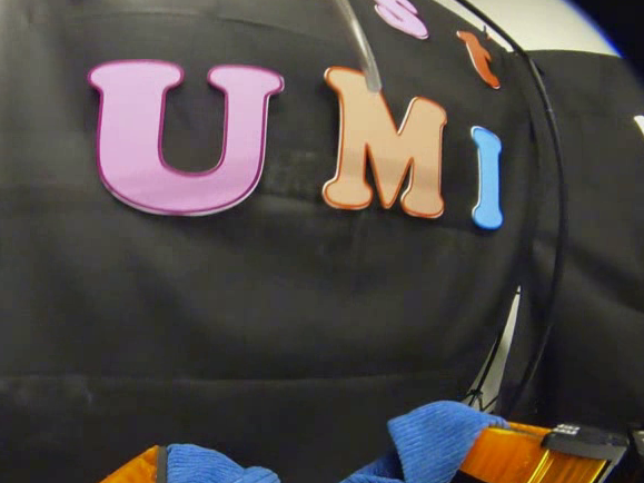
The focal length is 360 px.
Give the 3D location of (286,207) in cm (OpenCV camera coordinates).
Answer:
(-5.5, -6.1, 57.1)

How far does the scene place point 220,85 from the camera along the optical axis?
0.512 m

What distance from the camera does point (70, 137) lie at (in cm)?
41.1

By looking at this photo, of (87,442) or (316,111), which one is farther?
(316,111)

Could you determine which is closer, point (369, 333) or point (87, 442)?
point (87, 442)

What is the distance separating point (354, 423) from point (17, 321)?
26.01 inches

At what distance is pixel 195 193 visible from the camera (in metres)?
0.503

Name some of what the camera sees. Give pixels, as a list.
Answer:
- cloth [217, 482]

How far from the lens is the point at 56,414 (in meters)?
0.355

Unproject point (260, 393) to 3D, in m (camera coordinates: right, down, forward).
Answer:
(-0.088, 0.288, 0.546)

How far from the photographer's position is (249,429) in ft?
1.752

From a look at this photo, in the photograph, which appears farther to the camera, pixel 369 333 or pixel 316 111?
pixel 369 333

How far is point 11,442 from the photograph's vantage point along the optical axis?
302mm

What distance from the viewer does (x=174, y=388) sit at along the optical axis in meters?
0.468

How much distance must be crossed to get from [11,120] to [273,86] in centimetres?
42.3

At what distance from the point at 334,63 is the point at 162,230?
0.474 m

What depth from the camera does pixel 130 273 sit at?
17.75 inches

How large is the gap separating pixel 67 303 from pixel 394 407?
699mm
